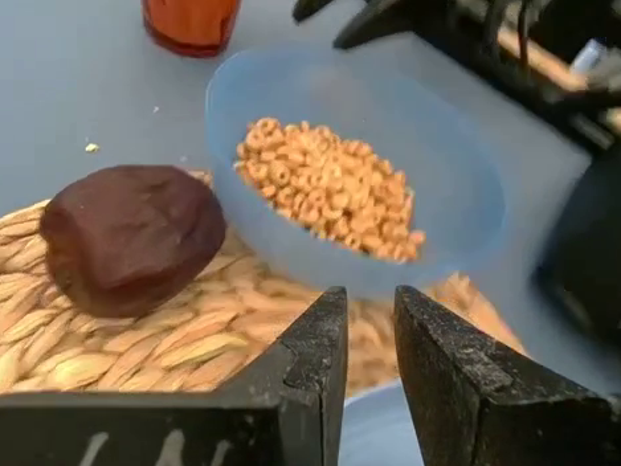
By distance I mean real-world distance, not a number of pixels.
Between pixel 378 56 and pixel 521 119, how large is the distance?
0.169m

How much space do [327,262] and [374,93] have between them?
15.5 centimetres

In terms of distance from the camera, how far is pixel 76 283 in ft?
0.560

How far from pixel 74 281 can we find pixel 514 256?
0.288m

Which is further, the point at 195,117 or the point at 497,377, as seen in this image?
the point at 195,117

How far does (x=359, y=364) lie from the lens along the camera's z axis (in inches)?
8.67

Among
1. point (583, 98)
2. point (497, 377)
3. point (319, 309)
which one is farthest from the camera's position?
point (583, 98)

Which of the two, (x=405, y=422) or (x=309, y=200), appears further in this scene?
(x=309, y=200)

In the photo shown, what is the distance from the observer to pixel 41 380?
178 mm

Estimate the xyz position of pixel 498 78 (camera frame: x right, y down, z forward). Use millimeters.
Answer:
(208, -171, 463)

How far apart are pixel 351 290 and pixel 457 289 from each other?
9.9 cm

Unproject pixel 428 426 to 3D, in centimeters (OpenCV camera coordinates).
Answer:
(2.3, 3.7, 8.0)

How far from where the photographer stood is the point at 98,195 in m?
0.171

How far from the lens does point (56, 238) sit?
16.9cm

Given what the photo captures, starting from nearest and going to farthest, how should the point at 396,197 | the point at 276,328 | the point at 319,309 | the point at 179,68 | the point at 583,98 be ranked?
1. the point at 319,309
2. the point at 276,328
3. the point at 396,197
4. the point at 179,68
5. the point at 583,98

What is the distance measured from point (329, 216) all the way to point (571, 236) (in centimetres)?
19.2

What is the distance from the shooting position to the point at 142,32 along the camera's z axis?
33.6 cm

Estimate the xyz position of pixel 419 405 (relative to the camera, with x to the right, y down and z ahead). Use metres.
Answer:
(0.022, 0.035, 0.085)

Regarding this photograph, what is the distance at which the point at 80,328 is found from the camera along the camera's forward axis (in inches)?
7.61

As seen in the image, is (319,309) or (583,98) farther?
(583,98)

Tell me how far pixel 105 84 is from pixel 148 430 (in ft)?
1.012

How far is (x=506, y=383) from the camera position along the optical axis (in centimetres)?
5.9

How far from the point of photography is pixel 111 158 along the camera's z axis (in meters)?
0.260
